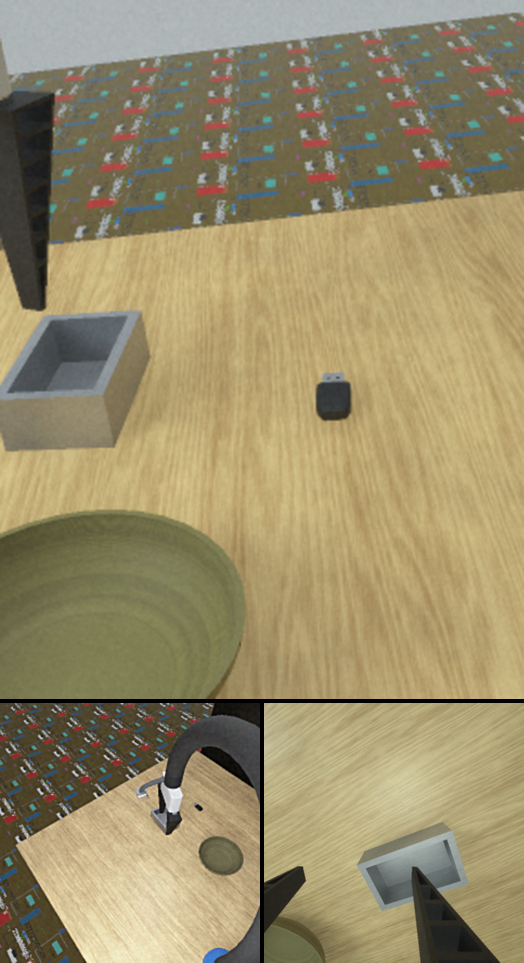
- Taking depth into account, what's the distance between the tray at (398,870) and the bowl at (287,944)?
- 206 mm.
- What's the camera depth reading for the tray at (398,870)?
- 184 mm.
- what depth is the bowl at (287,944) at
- 230 mm.
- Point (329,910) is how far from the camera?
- 212 mm.
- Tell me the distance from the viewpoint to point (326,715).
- 142 mm.
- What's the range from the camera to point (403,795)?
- 160 mm.
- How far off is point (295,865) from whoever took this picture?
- 192 mm.
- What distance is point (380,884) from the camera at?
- 174 mm.
